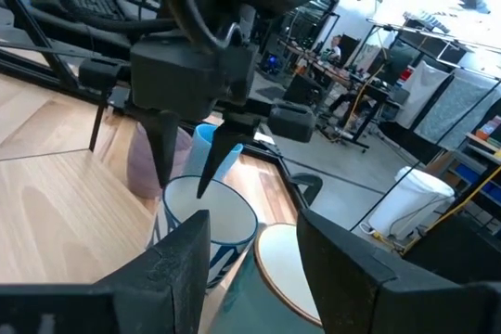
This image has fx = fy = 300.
How long is the white bin at column 421, row 193 physically? (in cm) -> Along its longest axis, the white bin at column 421, row 193 measures 66.6 cm.
Give an estimate of the distance between the white bin at column 421, row 193 and the white blue-rimmed mug at column 234, row 219. (in cm) -> The segment joining the white bin at column 421, row 193 and the white blue-rimmed mug at column 234, row 219 has a length of 261.5 cm.
Compute the depth of the white blue-rimmed mug at column 234, row 219 in camera coordinates. (in cm) -> From the lens, the white blue-rimmed mug at column 234, row 219 is about 27.2 cm away.
Estimate the distance between the camera and the white bin at column 421, row 193. (in cm) -> The range from the camera to the white bin at column 421, row 193 is 237.9 cm.
